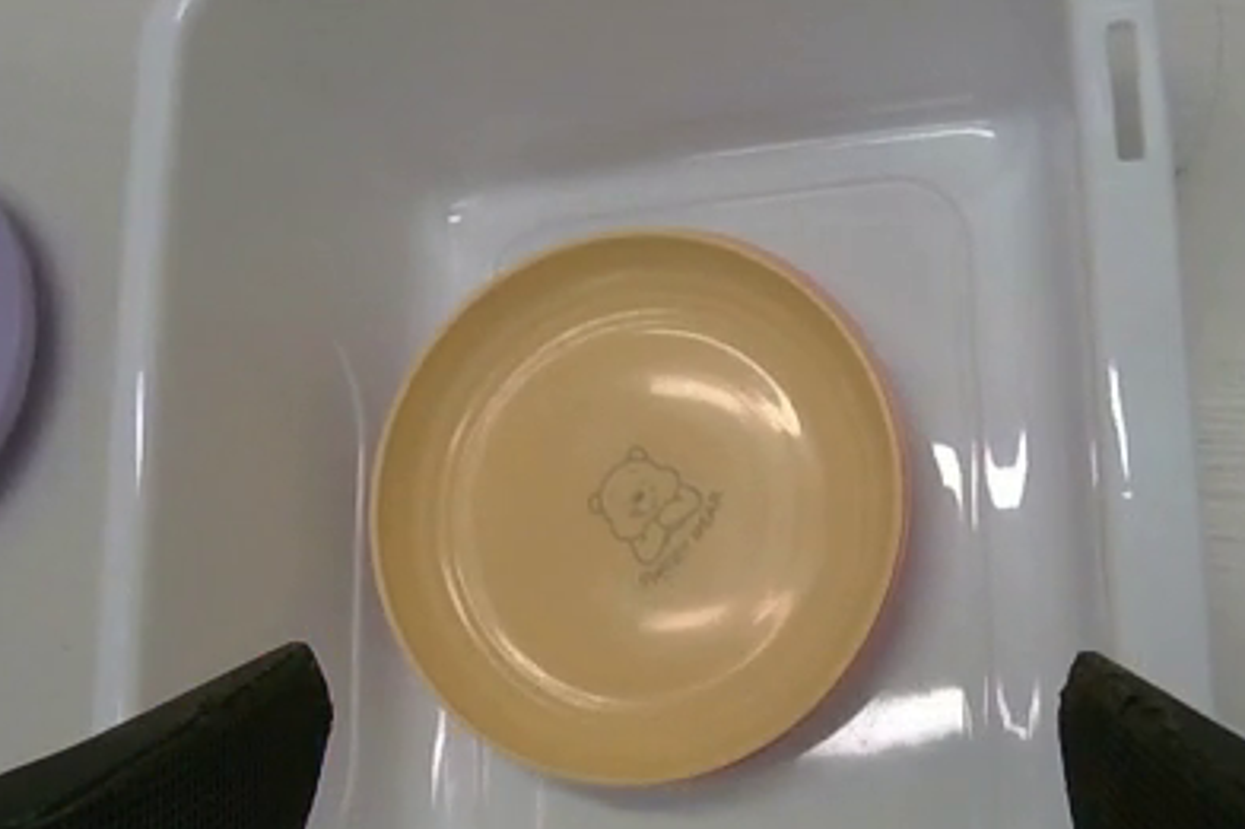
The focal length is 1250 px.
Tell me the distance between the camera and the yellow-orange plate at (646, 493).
45.8 cm.
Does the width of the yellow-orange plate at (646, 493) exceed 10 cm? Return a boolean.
True
